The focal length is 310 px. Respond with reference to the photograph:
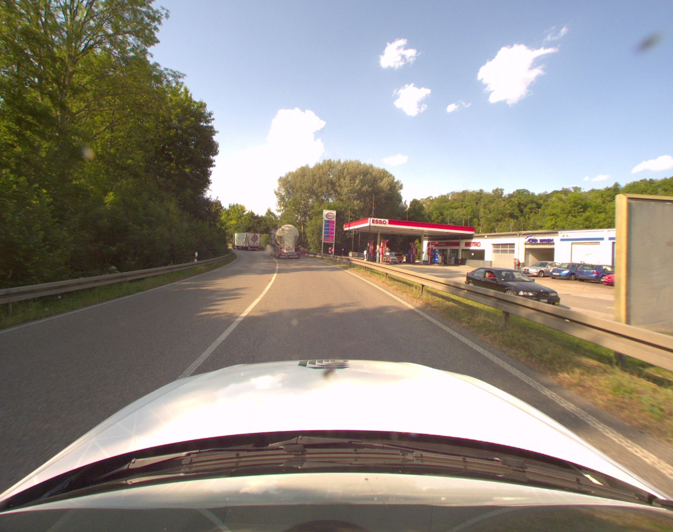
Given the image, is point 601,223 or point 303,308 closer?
point 303,308

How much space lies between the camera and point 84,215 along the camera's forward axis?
46.3 ft

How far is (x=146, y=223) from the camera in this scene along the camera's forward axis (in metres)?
15.4

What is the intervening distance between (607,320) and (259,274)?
14921mm

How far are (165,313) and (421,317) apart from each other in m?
5.75

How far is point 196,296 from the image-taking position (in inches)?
365

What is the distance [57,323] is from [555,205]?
88.9 metres

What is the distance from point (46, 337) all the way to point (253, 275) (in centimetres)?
1072

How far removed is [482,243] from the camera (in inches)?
1606

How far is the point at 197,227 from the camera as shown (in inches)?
1127

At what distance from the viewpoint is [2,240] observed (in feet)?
23.6

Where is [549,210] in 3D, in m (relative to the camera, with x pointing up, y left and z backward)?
(12.92, -49.30, -73.43)

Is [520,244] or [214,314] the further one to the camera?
[520,244]

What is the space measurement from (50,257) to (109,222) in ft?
29.2

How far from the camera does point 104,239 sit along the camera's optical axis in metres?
14.1

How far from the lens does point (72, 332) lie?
5373mm

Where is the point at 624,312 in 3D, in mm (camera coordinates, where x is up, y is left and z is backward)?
(-613, -3909, -4470)

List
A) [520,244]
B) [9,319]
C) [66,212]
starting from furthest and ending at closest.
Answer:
[520,244]
[66,212]
[9,319]

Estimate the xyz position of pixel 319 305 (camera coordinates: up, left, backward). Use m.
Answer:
(-0.99, 0.47, -7.84)

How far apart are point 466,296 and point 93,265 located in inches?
599

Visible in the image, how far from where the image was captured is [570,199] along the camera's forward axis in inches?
2753

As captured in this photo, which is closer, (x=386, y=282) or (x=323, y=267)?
(x=386, y=282)

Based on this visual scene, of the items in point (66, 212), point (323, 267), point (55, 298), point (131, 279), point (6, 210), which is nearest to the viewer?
point (6, 210)
